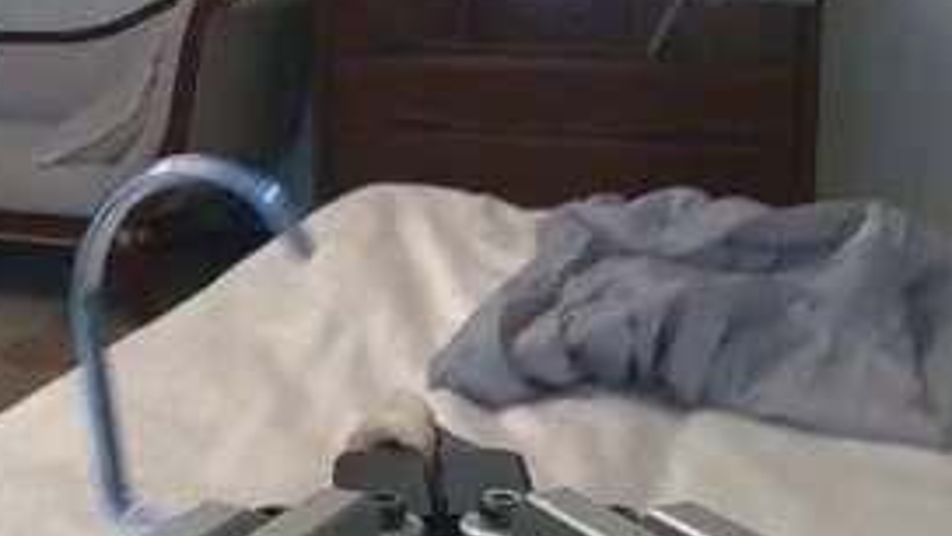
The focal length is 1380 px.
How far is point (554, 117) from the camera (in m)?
3.105
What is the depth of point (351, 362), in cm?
114.1
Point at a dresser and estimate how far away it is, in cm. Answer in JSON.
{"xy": [502, 78], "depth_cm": 313.2}
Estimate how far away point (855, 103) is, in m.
3.376
